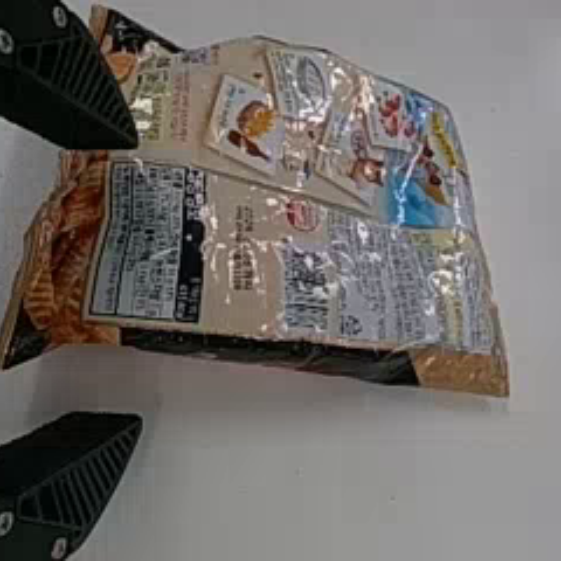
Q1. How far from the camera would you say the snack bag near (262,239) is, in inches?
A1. The snack bag near (262,239) sits 7.6in from the camera.

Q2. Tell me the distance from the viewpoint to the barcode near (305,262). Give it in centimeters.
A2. In camera coordinates, the barcode near (305,262) has a depth of 20.1cm.

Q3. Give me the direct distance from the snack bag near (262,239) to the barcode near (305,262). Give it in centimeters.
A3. The barcode near (305,262) lies at a distance from the snack bag near (262,239) of about 1.9cm.

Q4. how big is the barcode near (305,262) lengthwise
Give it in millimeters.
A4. At full length, the barcode near (305,262) measures close to 31mm.

